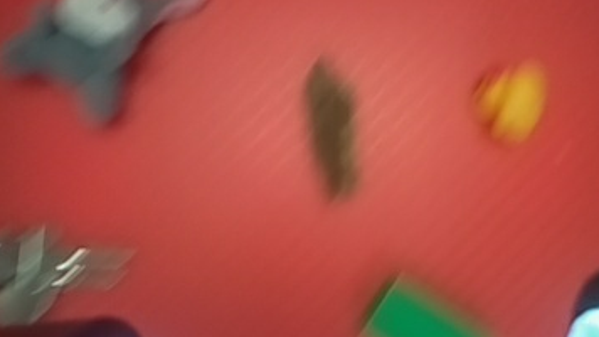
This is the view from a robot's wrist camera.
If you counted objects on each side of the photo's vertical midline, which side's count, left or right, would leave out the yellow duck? left
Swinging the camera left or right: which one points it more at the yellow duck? right
